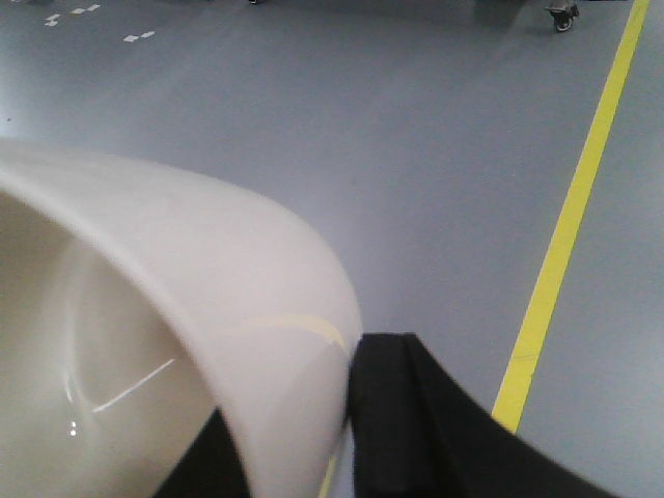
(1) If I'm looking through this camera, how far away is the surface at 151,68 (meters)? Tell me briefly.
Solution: The distance from the camera to the surface at 151,68 is 2.215 m.
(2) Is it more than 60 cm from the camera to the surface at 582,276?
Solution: yes
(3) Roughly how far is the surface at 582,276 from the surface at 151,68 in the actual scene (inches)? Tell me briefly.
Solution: The estimated distance from the surface at 151,68 to the surface at 582,276 is 73.6 in.
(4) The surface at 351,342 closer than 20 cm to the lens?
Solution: yes
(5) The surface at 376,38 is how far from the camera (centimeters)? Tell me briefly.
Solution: The surface at 376,38 sits 211.5 cm from the camera.
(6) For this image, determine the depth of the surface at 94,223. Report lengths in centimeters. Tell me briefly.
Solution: The camera sees the surface at 94,223 at a depth of 8.2 cm.
